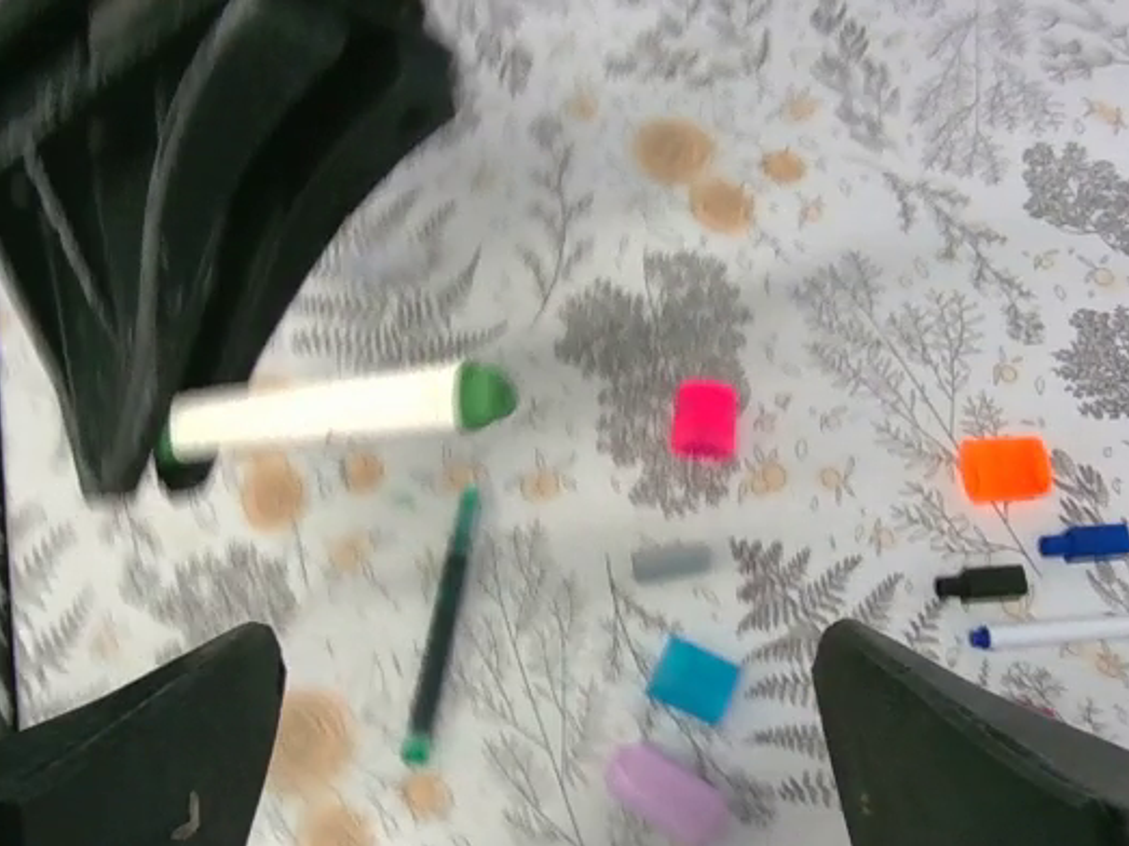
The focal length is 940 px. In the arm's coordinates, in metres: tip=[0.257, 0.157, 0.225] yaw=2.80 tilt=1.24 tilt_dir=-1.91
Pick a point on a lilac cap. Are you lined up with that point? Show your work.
Lilac cap: at (653, 786)
Where the gripper would land, going straight down: (565, 785)
Offset right in the picture ~ 0.032 m
Offset up in the picture ~ -0.003 m
Picture right, in the arm's axes = (cos(yaw), sin(yaw)) = (cos(2.80), sin(2.80)) = (-0.942, 0.335)
Picture up, in the arm's axes = (-sin(yaw), cos(yaw)) = (-0.335, -0.942)
Move = offset right * picture right + offset up * picture up = 0.032 * (-0.942, 0.335) + (-0.003) * (-0.335, -0.942) = (-0.029, 0.014) m
Target = tip + move = (0.257, 0.157) + (-0.029, 0.014) = (0.228, 0.171) m
Length of the move = sqrt((-0.029)**2 + 0.014**2) = 0.032 m
Lined up (within 0.02 m)? 0.032 >= 0.02, so no
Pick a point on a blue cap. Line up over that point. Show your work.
Blue cap: at (698, 678)
Where the gripper would land, going straight down: (565, 785)
Offset right in the picture ~ 0.051 m
Offset up in the picture ~ 0.038 m
Picture right, in the arm's axes = (cos(yaw), sin(yaw)) = (cos(2.80), sin(2.80)) = (-0.942, 0.335)
Picture up, in the arm's axes = (-sin(yaw), cos(yaw)) = (-0.335, -0.942)
Move = offset right * picture right + offset up * picture up = 0.051 * (-0.942, 0.335) + 0.038 * (-0.335, -0.942) = (-0.061, -0.019) m
Target = tip + move = (0.257, 0.157) + (-0.061, -0.019) = (0.196, 0.138) m
Length of the move = sqrt((-0.061)**2 + (-0.019)**2) = 0.064 m
Lined up to begin with (within 0.02 m)? 0.064 >= 0.02, so no
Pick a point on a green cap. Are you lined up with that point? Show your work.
Green cap: at (482, 393)
Where the gripper would land, going straight down: (565, 785)
Offset right in the picture ~ -0.012 m
Offset up in the picture ~ 0.049 m
Picture right, in the arm's axes = (cos(yaw), sin(yaw)) = (cos(2.80), sin(2.80)) = (-0.942, 0.335)
Picture up, in the arm's axes = (-sin(yaw), cos(yaw)) = (-0.335, -0.942)
Move = offset right * picture right + offset up * picture up = -0.012 * (-0.942, 0.335) + 0.049 * (-0.335, -0.942) = (-0.005, -0.050) m
Target = tip + move = (0.257, 0.157) + (-0.005, -0.050) = (0.252, 0.107) m
Length of the move = sqrt((-0.005)**2 + (-0.050)**2) = 0.050 m
Lined up (within 0.02 m)? 0.050 >= 0.02, so no
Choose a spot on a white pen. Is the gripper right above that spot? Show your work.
White pen: at (1104, 626)
Where the gripper would land, going straight down: (565, 785)
Offset right in the picture ~ 0.213 m
Offset up in the picture ~ 0.057 m
Picture right, in the arm's axes = (cos(yaw), sin(yaw)) = (cos(2.80), sin(2.80)) = (-0.942, 0.335)
Picture up, in the arm's axes = (-sin(yaw), cos(yaw)) = (-0.335, -0.942)
Move = offset right * picture right + offset up * picture up = 0.213 * (-0.942, 0.335) + 0.057 * (-0.335, -0.942) = (-0.220, 0.018) m
Target = tip + move = (0.257, 0.157) + (-0.220, 0.018) = (0.037, 0.175) m
Length of the move = sqrt((-0.220)**2 + 0.018**2) = 0.221 m
Lined up (within 0.02 m)? 0.221 >= 0.02, so no
